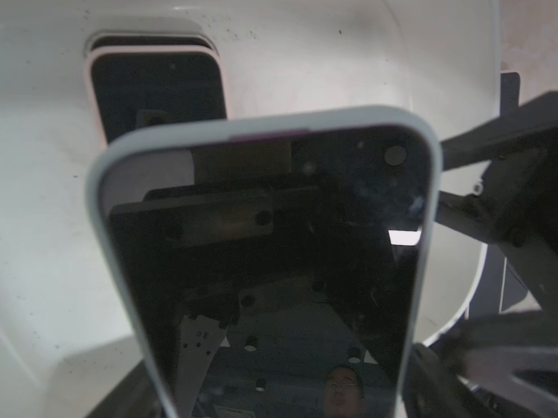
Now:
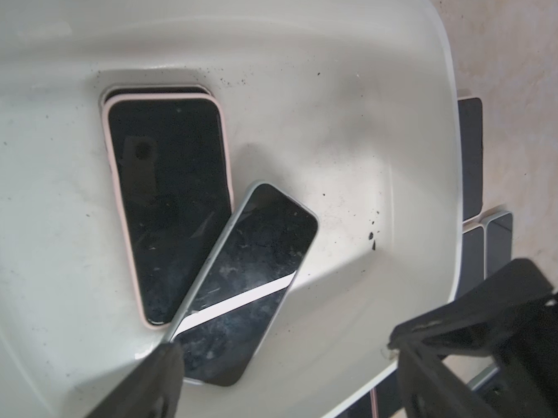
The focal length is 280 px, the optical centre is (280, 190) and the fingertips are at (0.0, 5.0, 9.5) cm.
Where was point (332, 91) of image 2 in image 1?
[352, 44]
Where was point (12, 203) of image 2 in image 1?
out of view
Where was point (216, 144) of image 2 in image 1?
[216, 107]
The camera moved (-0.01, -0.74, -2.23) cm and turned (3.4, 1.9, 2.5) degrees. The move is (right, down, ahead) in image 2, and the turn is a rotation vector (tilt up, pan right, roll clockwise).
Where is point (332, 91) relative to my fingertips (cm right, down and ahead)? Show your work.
Match in image 1: (352, 44)
Lens distortion: small, but non-square pixels can throw off triangulation
Depth by eye ~ 26.5 cm
Right of the camera ~ 4.9 cm
Down from the camera ~ -8.9 cm
Offset = (right, down, depth) - fingertips = (4.9, -8.9, 26.5) - (0.0, 5.0, 9.5) = (4.9, -13.9, 17.0) cm
Would closing now pinch that exact spot? no
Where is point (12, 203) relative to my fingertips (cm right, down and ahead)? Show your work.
Match in image 1: out of view, so can't triangulate
Depth by eye ~ 16.8 cm
Right of the camera = (x - centre x) * depth / focal length = (12 - 280) * 16.8 / 280 = -16.1 cm
Down from the camera = (y - centre y) * depth / focal length = (203 - 190) * 16.8 / 280 = 0.8 cm
Offset = (right, down, depth) - fingertips = (-16.1, 0.8, 16.8) - (0.0, 5.0, 9.5) = (-16.1, -4.2, 7.3) cm
Would closing now pinch that exact spot? no
